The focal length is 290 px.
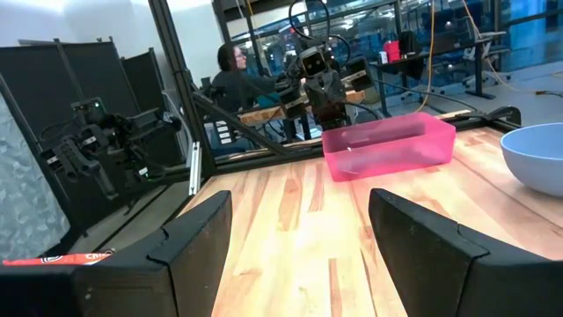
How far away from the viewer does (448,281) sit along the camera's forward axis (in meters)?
0.070

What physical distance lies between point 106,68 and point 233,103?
7.021 feet

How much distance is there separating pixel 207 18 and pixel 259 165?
2.103 metres

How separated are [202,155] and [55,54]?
289.5 cm

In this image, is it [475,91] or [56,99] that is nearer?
[56,99]

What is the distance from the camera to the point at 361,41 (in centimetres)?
433.0

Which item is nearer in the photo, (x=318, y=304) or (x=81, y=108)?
(x=318, y=304)

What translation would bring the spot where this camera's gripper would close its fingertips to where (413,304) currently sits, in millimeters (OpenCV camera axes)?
(31, 28, -21)

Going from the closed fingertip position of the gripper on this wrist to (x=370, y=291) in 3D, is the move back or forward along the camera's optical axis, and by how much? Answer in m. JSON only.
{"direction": "forward", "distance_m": 0.206}

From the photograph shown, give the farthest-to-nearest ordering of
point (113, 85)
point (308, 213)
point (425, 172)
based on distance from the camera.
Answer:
point (113, 85) → point (425, 172) → point (308, 213)

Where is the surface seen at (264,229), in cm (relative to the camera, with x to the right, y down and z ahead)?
(-2.7, 12.5, 48.8)

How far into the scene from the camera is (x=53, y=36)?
3012mm

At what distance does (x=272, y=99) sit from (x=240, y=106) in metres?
0.260

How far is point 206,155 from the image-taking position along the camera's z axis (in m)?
0.802

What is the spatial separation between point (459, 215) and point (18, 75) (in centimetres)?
321.1

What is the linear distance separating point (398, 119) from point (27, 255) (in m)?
2.660

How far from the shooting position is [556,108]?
2.910 metres

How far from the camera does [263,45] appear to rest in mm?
4130

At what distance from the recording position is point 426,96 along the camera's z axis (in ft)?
14.284

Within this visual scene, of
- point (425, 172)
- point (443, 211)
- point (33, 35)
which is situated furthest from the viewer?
point (33, 35)

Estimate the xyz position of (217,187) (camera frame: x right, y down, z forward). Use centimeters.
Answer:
(-16.1, 7.9, 73.3)

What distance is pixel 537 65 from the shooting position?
14.178 ft

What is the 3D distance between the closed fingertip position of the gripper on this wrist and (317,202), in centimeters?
43.2

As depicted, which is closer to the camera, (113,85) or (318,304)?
(318,304)

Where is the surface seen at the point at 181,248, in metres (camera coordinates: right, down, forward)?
(-0.022, 0.021, 0.064)

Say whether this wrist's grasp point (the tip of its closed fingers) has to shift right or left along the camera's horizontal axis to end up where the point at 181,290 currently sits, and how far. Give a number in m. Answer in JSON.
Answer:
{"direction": "left", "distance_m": 0.033}

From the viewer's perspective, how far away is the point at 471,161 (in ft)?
1.769
